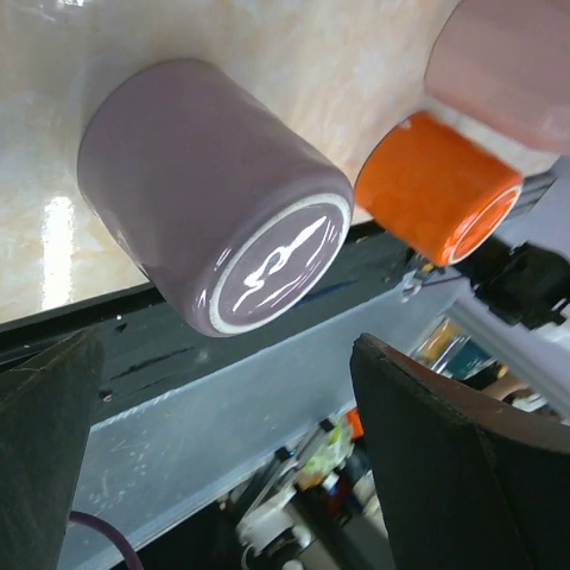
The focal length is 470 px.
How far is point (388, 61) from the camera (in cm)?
27.7
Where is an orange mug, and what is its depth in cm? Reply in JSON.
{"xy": [432, 187], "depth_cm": 31.6}
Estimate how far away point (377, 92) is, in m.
0.292
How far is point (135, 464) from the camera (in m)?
0.461
